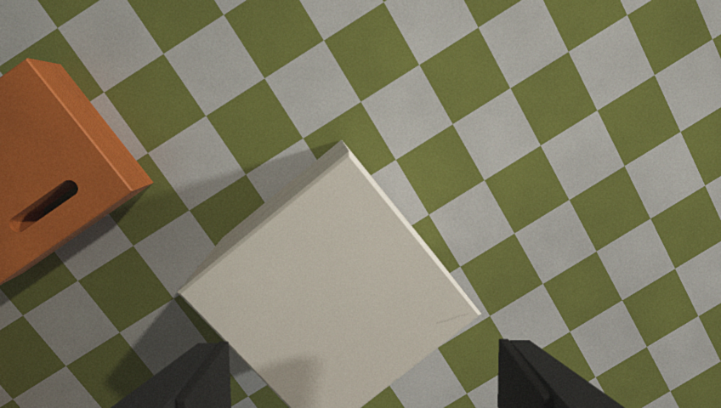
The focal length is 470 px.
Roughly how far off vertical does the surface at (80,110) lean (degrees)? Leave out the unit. 0
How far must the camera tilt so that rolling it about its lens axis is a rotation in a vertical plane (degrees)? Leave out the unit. 78
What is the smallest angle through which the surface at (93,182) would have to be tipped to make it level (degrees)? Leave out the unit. 0
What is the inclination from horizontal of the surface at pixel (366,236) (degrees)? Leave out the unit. 0
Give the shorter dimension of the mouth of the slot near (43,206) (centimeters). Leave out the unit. 0.6
